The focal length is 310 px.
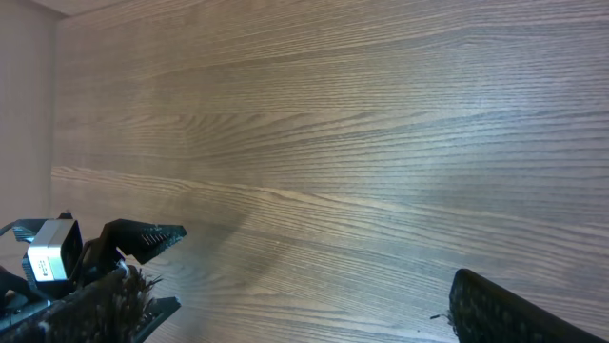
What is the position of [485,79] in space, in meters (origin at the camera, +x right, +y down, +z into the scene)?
(0.217, -0.106, 0.362)

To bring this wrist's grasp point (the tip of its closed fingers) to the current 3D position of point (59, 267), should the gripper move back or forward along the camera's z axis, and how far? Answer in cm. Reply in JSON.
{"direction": "forward", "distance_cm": 17.3}

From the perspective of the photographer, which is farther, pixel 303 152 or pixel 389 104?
pixel 303 152

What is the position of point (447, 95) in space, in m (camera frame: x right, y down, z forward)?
(0.181, -0.092, 0.381)

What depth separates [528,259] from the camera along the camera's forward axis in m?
0.343

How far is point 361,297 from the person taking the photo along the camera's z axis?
1.409 feet

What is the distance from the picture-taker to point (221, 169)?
1.781 ft

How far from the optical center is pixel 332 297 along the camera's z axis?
449 millimetres

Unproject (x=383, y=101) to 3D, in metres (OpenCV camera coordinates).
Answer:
(0.109, -0.092, 0.416)

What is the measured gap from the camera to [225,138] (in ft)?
1.767

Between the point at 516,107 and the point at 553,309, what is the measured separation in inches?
8.86

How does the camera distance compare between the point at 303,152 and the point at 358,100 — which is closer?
the point at 358,100

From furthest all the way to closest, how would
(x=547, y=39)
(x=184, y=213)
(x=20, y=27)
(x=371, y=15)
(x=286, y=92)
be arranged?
(x=20, y=27), (x=184, y=213), (x=286, y=92), (x=371, y=15), (x=547, y=39)

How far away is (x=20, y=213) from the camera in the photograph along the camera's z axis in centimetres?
78.0

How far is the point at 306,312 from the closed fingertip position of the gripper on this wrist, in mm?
415

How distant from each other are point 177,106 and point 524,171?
22.18 inches

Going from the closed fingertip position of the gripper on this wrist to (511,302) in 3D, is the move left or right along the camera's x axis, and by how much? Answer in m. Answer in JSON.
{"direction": "right", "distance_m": 0.048}

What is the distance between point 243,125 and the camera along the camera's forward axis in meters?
0.523

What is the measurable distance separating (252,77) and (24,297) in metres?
0.399

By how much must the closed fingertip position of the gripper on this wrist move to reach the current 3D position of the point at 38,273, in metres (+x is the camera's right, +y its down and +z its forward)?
(-0.230, 0.056, 0.173)

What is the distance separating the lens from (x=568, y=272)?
327mm

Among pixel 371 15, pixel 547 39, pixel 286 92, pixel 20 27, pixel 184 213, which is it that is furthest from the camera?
pixel 20 27

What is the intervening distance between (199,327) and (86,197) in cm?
43.0

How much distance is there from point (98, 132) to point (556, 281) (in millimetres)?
864

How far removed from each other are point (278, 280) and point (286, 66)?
0.338 metres

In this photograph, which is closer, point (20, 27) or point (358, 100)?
point (358, 100)

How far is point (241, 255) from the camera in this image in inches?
20.59
